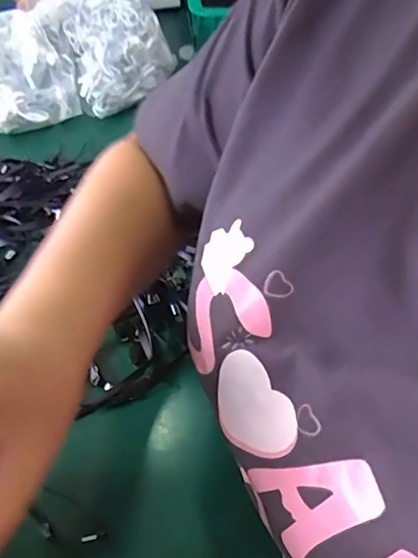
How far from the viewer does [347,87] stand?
23.0 centimetres

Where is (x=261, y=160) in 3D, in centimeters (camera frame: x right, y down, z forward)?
(2.6, -5.8, 26.3)

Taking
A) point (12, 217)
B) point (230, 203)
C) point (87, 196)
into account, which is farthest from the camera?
point (12, 217)

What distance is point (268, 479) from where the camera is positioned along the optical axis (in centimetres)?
23.2

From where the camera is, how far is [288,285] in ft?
0.764

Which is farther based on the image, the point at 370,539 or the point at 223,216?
the point at 223,216

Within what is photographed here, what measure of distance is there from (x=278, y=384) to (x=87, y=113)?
51.8cm

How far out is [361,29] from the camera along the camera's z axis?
0.745 feet

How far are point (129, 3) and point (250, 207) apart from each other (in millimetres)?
503

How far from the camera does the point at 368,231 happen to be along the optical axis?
0.707 ft

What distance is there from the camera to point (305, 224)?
0.229 metres

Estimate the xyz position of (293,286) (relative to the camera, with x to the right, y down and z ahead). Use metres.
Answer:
(0.038, 0.005, 0.232)

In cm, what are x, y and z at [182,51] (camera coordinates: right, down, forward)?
(-3.8, -31.0, 73.4)

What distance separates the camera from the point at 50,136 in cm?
62.0

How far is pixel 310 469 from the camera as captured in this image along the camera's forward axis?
0.701ft

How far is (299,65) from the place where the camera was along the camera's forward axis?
0.244 meters

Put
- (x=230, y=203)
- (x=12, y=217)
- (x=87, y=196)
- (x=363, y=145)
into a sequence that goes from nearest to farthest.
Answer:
(x=363, y=145) → (x=230, y=203) → (x=87, y=196) → (x=12, y=217)

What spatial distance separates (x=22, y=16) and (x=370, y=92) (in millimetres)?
571

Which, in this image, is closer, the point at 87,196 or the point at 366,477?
the point at 366,477

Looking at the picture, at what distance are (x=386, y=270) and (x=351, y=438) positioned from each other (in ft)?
0.231

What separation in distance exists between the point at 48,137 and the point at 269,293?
18.73 inches

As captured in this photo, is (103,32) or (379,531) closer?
(379,531)

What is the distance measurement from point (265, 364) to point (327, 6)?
158 millimetres
